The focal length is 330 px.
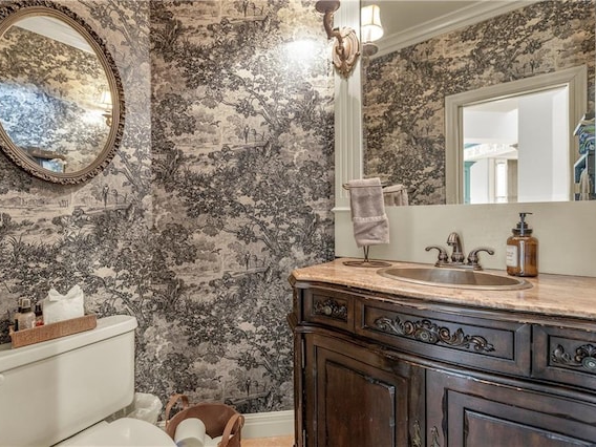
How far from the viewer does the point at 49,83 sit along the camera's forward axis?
128cm

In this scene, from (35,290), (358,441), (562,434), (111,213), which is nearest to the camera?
(562,434)

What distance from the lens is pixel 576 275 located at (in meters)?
1.17

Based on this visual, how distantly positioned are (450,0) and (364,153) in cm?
74

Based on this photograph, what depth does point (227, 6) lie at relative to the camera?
5.55ft

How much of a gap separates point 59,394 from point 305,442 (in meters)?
0.89

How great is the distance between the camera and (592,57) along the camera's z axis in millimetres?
1185

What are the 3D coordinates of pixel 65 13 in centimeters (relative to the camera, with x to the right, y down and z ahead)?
(-96, -87, 132)

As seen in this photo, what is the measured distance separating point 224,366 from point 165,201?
0.93m

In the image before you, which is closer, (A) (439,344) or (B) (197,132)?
(A) (439,344)

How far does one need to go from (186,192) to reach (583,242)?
1.68 metres

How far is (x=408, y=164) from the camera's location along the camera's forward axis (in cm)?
157

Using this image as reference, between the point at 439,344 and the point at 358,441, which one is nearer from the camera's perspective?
the point at 439,344

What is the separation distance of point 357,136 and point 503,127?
2.05 feet

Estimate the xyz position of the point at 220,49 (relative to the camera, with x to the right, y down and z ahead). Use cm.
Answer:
(-40, -91, 169)

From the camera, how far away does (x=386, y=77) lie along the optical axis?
63.5 inches

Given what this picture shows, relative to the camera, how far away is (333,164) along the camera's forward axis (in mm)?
1751

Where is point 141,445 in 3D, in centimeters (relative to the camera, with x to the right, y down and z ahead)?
(-51, 73, 105)

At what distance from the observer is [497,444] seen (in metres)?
0.80

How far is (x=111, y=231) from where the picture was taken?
1498mm

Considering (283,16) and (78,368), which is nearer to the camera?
(78,368)

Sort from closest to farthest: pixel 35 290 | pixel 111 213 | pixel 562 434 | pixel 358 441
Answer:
1. pixel 562 434
2. pixel 358 441
3. pixel 35 290
4. pixel 111 213

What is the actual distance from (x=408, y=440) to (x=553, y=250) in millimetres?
853
